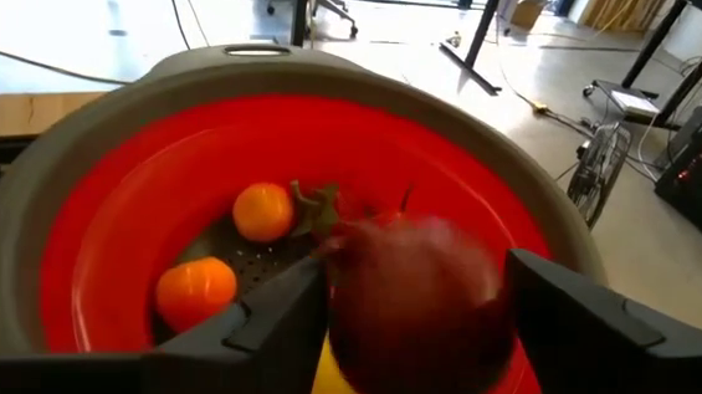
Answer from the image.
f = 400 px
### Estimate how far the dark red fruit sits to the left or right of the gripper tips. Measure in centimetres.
0.4 cm left

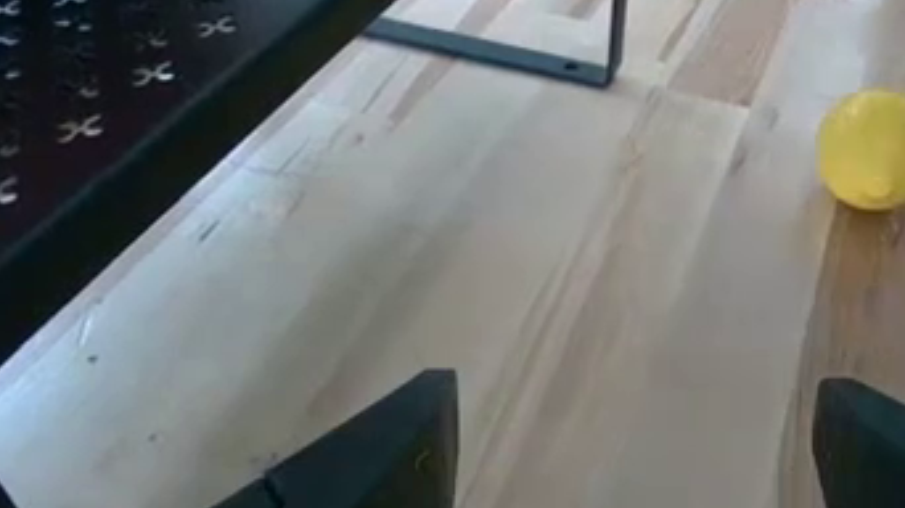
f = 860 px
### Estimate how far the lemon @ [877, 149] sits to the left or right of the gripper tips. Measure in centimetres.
10.1 cm right

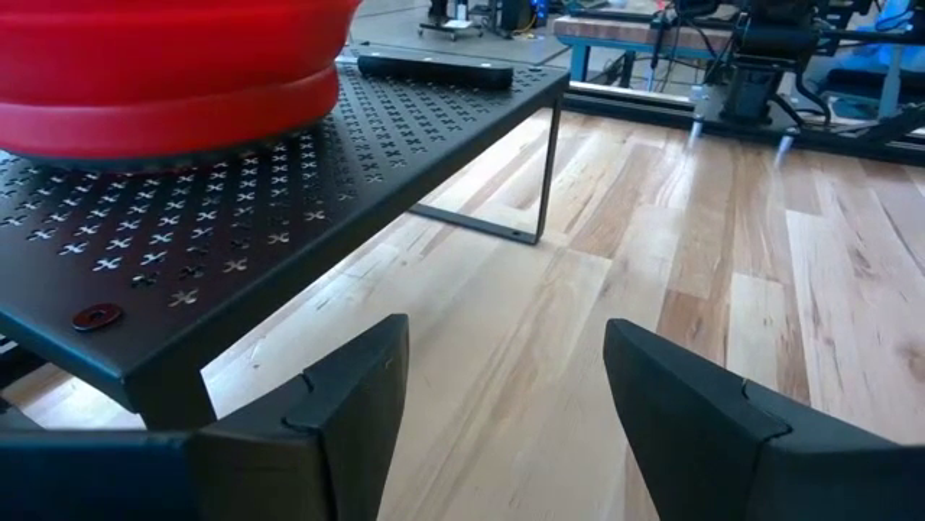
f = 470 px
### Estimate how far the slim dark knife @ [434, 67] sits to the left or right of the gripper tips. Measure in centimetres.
3.1 cm left

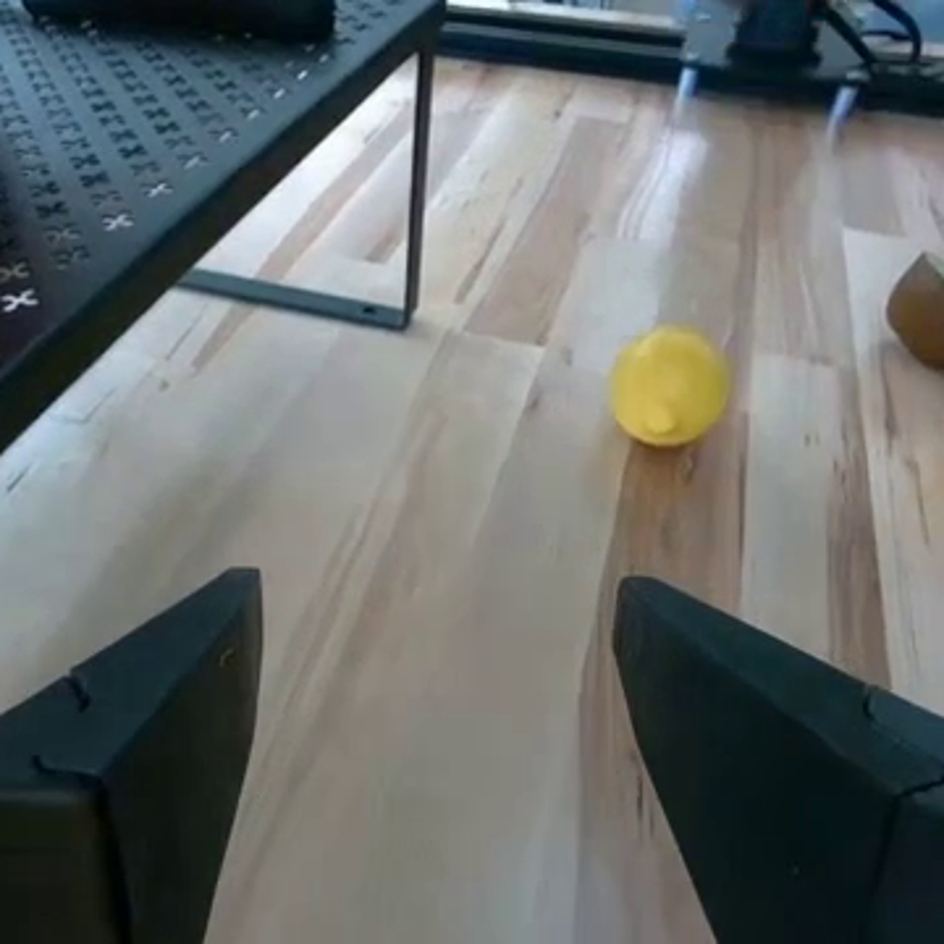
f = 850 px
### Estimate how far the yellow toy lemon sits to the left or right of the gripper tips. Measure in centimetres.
10.0 cm right

